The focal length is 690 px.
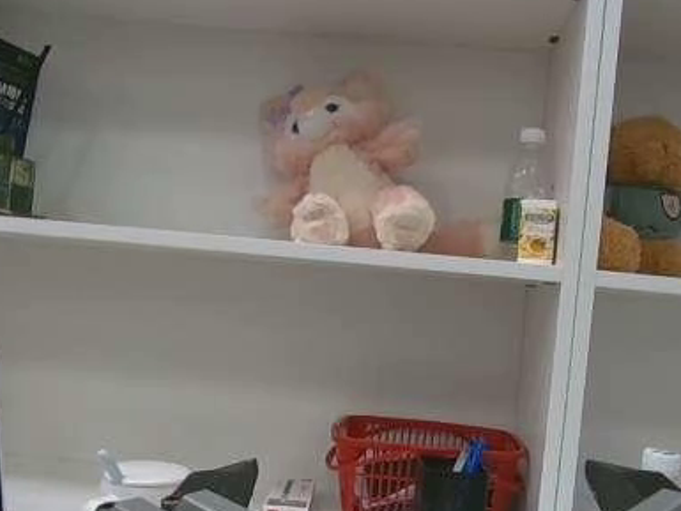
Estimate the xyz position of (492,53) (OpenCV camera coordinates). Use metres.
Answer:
(0.225, -0.295, 1.028)

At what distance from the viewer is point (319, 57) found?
3.461ft

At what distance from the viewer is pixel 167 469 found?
27.91 inches

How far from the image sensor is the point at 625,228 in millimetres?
799

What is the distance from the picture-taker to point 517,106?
3.352ft

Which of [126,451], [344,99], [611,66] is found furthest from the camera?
[126,451]

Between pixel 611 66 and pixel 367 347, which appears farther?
pixel 367 347

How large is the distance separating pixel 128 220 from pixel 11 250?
0.616 feet

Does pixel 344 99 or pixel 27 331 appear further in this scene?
pixel 27 331

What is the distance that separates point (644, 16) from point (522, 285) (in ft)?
1.274

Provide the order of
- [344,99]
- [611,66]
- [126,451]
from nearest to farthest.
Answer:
[611,66], [344,99], [126,451]

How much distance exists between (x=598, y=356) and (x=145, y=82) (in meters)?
0.790

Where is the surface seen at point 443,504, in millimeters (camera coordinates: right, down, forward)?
(113, 275, 737)

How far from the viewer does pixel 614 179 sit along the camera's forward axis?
933mm

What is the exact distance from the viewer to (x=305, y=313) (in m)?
1.035

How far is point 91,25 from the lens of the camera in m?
1.095

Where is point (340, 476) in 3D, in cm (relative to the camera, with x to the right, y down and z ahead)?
(0.1, 27.8, 85.2)

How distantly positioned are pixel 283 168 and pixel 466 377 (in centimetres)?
40.1

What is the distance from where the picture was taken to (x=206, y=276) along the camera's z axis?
1.053 meters

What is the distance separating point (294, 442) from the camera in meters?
1.024

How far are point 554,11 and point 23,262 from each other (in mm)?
840

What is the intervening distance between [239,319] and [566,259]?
49.9 centimetres

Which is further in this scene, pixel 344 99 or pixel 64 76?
pixel 64 76
